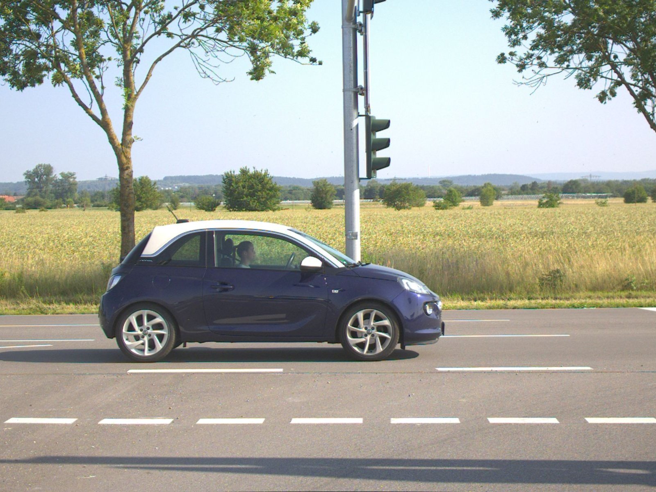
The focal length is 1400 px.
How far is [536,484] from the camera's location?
25.8 feet

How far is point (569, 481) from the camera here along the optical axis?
7.89m

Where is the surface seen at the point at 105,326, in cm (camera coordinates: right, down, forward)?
(-231, 83, 1463)

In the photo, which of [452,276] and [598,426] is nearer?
[598,426]

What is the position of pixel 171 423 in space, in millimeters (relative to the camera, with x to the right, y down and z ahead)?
(-1129, 1276, 10171)

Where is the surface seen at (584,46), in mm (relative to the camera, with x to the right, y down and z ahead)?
(7089, -5454, 38703)

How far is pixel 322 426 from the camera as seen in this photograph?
9972mm

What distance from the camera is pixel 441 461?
8662mm

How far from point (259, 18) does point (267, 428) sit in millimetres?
22984

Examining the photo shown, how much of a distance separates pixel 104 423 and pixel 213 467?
2.08m

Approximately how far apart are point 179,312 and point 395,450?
5.94m

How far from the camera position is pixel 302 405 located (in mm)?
11049

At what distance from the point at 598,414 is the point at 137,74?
25.8 m

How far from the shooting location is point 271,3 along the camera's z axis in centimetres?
3586

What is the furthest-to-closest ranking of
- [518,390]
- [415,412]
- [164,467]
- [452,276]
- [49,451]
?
[452,276] → [518,390] → [415,412] → [49,451] → [164,467]

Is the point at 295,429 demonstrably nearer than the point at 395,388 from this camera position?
Yes

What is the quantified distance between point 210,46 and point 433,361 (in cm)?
1900

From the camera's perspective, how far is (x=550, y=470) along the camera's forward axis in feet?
27.3

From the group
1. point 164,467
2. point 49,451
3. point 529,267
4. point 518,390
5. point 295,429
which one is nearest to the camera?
point 164,467

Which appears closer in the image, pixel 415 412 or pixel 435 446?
pixel 435 446

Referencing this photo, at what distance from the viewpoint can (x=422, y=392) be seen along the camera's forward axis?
1198cm

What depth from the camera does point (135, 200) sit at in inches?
1349

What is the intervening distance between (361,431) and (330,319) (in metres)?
4.81
